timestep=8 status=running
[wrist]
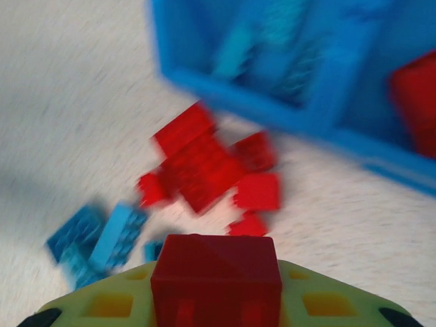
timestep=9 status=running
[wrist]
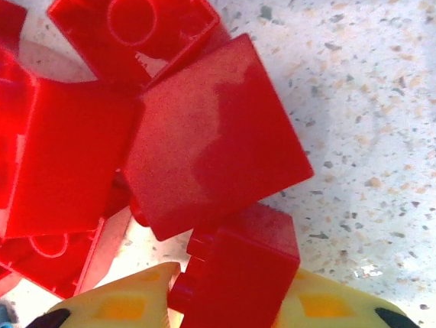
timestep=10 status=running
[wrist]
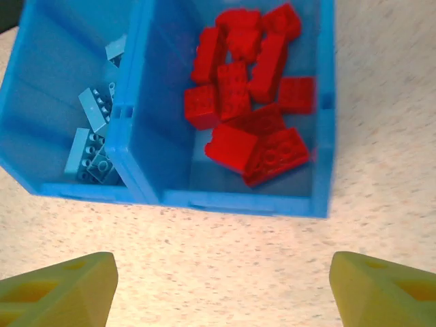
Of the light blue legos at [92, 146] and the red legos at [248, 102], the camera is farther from the light blue legos.
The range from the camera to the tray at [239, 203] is 21.9 cm.
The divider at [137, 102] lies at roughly 20.4 cm from the camera.
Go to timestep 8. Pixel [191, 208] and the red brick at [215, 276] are 20.7 cm apart.
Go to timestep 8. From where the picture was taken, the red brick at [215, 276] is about 7.0 cm away.
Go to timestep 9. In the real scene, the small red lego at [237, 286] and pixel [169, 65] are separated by 5.3 cm, point to point.
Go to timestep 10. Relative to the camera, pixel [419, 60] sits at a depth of 25.4 cm.
